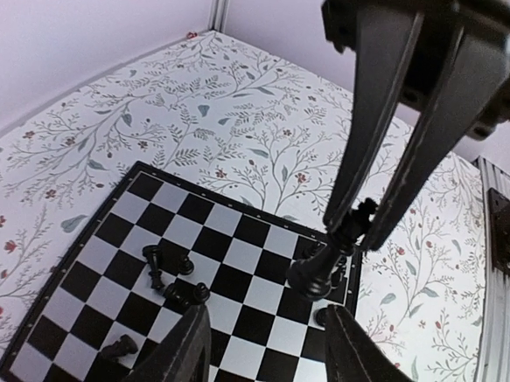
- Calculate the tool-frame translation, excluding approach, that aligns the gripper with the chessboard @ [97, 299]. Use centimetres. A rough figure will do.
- Left: 15 cm, then down: 11 cm.
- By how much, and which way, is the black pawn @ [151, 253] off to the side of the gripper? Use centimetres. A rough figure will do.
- Left: 10 cm.
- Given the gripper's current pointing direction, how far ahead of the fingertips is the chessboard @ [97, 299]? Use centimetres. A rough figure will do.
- Approx. 8 cm.
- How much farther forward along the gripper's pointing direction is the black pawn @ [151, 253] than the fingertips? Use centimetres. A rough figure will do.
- Approx. 13 cm.
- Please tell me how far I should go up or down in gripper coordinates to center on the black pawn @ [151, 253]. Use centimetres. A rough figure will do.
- Down: 9 cm.
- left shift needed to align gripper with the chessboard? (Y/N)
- Y.
